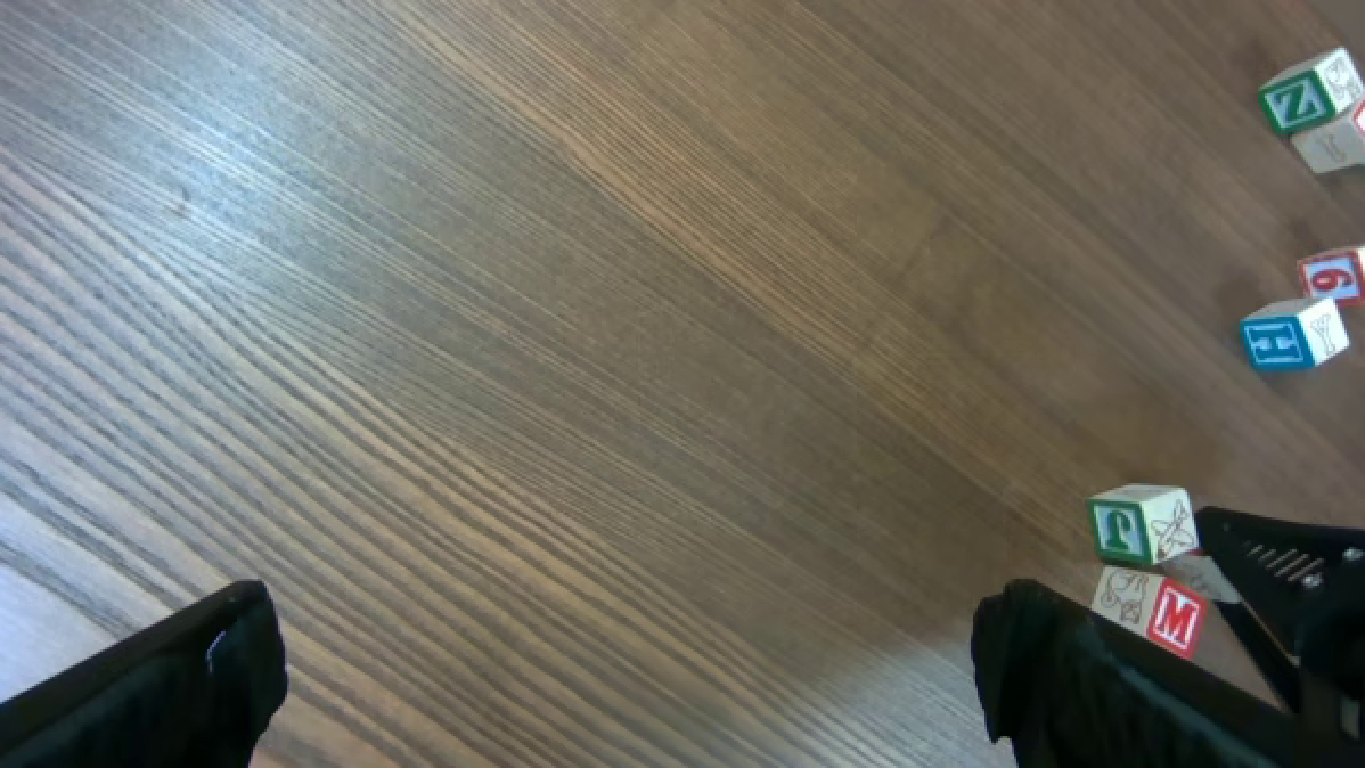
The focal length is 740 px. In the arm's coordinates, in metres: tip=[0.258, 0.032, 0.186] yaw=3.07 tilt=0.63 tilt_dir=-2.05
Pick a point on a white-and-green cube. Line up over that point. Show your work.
White-and-green cube: pixel (1142, 516)
Spot straight below the gripper: (492, 501)
Gap right in the image ~ 0.298 m
Gap up in the image ~ -0.009 m
Image right, in the arm's axes = (cos(yaw), sin(yaw)) = (cos(3.07), sin(3.07)) = (-0.997, 0.072)
Image up, in the arm's axes = (-sin(yaw), cos(yaw)) = (-0.072, -0.997)
Move = gap right * image right + gap up * image up = 0.298 * (-0.997, 0.072) + (-0.009) * (-0.072, -0.997) = (-0.296, 0.030) m
New position = tip + move = (0.258, 0.032) + (-0.296, 0.030) = (-0.038, 0.062) m
Distance to move = sqrt((-0.296)**2 + 0.030**2) = 0.298 m
Lined up to begin with (within 0.02 m)? 0.298 >= 0.02, so no
